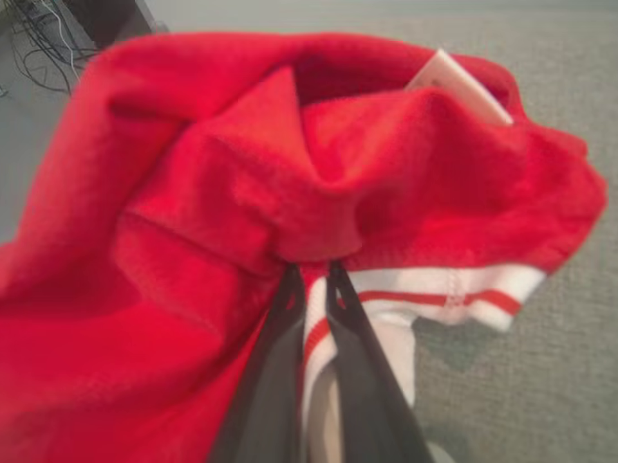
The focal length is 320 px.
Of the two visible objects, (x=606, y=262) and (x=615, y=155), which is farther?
(x=615, y=155)

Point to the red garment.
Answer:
(230, 192)

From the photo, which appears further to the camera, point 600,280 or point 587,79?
point 587,79

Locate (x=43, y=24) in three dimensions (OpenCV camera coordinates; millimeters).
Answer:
(-988, -772, 1184)

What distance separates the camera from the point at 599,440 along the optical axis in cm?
8.3

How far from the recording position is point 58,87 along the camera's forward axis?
44.28 inches

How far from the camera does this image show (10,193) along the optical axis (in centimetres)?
89.5

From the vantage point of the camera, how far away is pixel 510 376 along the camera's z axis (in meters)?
0.096

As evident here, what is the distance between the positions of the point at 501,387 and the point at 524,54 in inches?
7.33

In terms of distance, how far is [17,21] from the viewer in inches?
45.33

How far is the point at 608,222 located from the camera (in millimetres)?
113

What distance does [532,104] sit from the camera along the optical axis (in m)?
0.154

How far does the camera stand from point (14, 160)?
3.200 ft

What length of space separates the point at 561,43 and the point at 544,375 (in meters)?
0.195

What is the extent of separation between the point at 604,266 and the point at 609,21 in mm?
185

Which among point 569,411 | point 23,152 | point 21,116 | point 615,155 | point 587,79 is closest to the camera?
point 569,411

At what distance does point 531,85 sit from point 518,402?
158 millimetres

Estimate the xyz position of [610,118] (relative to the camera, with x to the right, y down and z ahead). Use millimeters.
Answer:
(141, -54, 139)
